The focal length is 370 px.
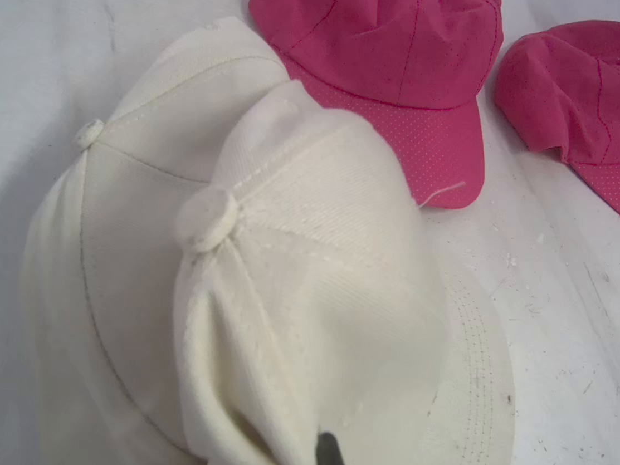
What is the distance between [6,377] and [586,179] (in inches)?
16.49

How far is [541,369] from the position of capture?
24.1cm

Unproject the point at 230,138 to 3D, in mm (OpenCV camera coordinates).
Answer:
(-22, -25, 107)

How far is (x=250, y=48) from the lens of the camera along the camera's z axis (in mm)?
172

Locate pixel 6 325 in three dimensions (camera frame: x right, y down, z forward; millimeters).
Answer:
(-149, 43, 184)

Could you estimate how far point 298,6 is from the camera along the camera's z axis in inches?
11.41

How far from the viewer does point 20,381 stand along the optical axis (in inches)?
6.92

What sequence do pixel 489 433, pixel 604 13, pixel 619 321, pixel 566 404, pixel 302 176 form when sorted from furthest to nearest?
pixel 604 13 → pixel 619 321 → pixel 566 404 → pixel 489 433 → pixel 302 176

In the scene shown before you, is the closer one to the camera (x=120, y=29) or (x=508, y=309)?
(x=508, y=309)

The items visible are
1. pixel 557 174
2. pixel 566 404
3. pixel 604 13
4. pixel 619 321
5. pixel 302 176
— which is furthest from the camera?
pixel 604 13

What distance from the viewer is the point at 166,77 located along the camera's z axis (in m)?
0.162

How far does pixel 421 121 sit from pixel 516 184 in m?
0.100

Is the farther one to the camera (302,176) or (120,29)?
(120,29)

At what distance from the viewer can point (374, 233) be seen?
0.103 metres

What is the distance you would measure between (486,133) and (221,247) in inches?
12.02

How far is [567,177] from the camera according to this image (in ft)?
1.052

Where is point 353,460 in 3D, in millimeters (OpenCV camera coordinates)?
(12, 61, 105)

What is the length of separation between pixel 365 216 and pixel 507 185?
24.7 centimetres

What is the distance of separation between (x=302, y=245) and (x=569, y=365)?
0.251m

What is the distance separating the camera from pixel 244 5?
1.033ft

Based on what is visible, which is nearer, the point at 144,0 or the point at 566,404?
the point at 566,404

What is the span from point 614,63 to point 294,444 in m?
0.441

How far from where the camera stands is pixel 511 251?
27.5cm
